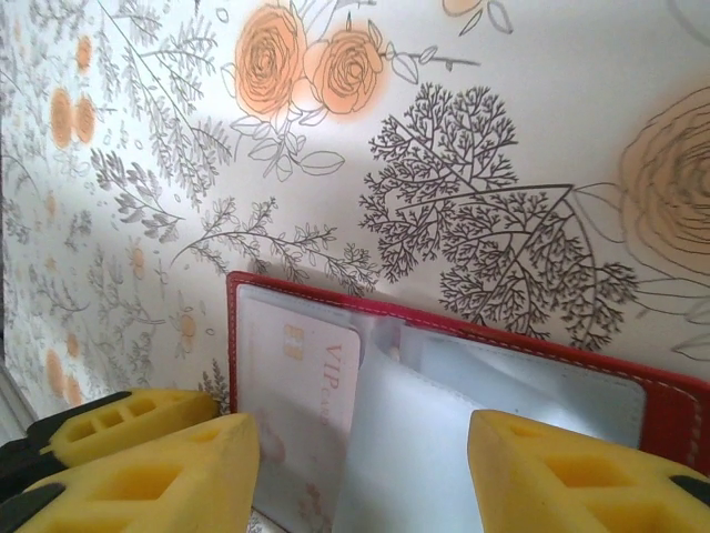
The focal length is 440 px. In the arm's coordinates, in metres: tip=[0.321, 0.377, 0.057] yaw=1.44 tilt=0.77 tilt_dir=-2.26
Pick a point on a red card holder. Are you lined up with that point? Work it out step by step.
Red card holder: at (677, 428)
Spot straight below the gripper: (441, 388)
Offset right in the image ≈ 0.052 m
Offset up in the image ≈ 0.001 m
Image right, in the arm's axes = (cos(yaw), sin(yaw)) = (cos(1.44), sin(1.44)) = (0.130, 0.991)
Image up, in the arm's axes = (-sin(yaw), cos(yaw)) = (-0.991, 0.130)
Move = offset right × image right + offset up × image up = 0.052 × (0.130, 0.991) + 0.001 × (-0.991, 0.130) = (0.006, 0.052) m
New position = tip + move = (0.321, 0.377) + (0.006, 0.052) = (0.327, 0.429) m
Length of the move = √(0.006² + 0.052²) = 0.052 m
Lined up (within 0.02 m)? 0.052 ≥ 0.02, so no
